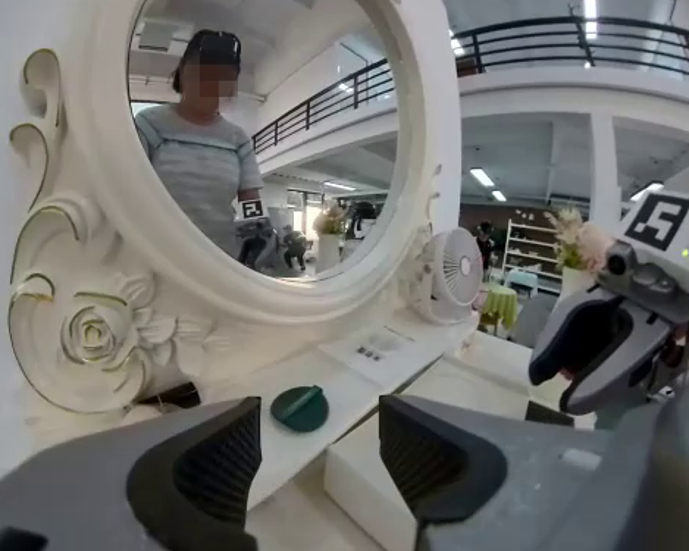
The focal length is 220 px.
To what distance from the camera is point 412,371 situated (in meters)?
0.27

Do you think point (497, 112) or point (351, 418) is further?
point (497, 112)

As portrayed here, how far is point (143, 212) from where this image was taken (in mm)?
129

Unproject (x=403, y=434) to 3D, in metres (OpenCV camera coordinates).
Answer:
(0.023, 0.059, 0.071)

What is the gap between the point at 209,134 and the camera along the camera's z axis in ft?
1.85

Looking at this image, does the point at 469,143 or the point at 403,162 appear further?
the point at 469,143

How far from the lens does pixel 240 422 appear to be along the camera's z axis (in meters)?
0.07

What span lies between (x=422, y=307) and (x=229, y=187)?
67.5 centimetres

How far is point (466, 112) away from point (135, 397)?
3126 mm

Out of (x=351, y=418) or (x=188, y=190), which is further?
(x=188, y=190)

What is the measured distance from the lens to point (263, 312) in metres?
0.22

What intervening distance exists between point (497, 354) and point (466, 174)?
4.45 metres

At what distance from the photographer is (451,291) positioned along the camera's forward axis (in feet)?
1.26

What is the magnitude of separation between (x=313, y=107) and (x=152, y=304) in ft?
15.95

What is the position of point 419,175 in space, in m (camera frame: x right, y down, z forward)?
(0.146, -0.193, 0.406)

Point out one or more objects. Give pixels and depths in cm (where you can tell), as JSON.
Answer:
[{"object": "low shelf", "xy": [368, 360], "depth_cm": 28.1}, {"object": "round green compact", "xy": [298, 407], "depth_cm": 18.1}, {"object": "mirror", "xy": [279, 110]}]

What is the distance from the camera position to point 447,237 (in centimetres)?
39.1

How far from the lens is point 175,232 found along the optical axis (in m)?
0.15
